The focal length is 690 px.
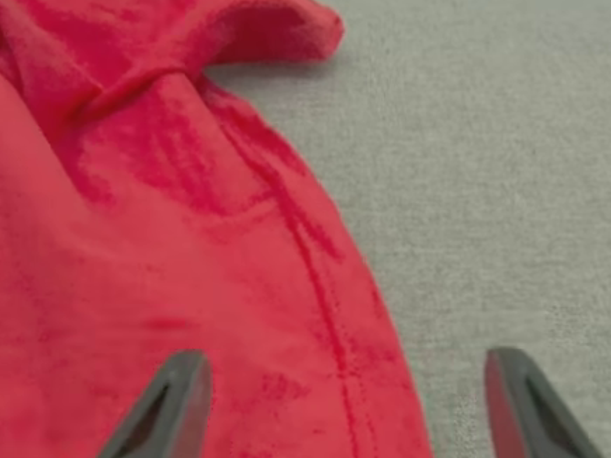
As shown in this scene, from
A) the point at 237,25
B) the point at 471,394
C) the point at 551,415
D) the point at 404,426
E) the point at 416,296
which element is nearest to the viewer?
the point at 551,415

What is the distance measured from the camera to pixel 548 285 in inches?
8.34

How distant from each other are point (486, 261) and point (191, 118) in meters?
0.112

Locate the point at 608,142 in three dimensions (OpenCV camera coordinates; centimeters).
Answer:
(11.9, -3.4, 27.3)

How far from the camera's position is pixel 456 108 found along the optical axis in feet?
0.954

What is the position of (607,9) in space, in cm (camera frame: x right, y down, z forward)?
(16.4, -11.9, 38.6)

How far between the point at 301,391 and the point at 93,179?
0.113 m

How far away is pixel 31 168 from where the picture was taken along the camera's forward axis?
0.197 m

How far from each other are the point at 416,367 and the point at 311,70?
168 mm

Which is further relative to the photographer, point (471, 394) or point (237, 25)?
point (237, 25)

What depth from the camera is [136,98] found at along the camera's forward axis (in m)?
0.263

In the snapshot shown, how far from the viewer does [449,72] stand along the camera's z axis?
0.316 m

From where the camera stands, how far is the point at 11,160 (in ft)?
0.652

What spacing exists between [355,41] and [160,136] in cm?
13.1

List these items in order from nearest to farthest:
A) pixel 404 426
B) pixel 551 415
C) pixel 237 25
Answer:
pixel 551 415 < pixel 404 426 < pixel 237 25

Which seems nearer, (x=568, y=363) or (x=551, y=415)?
(x=551, y=415)

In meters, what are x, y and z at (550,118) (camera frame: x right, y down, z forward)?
(0.099, -0.044, 0.285)

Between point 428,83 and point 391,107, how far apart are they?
0.027 meters

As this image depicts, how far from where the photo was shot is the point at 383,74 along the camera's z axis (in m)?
0.312

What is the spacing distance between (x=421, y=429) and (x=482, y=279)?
7.0 cm

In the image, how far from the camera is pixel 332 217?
212 millimetres

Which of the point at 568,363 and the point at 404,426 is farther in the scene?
the point at 568,363

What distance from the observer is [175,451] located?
3.37 inches
